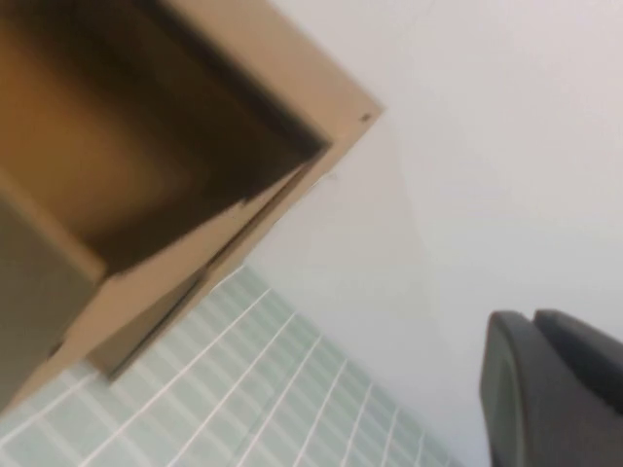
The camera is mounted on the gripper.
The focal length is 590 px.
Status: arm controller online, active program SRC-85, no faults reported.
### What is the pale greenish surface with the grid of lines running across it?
It looks like a tiled floor.

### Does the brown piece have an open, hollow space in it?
Yes, it has an open, dark space inside.

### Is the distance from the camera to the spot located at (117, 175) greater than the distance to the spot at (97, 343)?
yes

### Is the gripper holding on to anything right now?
No, nothing visible

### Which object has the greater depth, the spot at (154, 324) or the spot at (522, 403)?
the spot at (154, 324)

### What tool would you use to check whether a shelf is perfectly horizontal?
A spirit level

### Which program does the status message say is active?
SRC-85

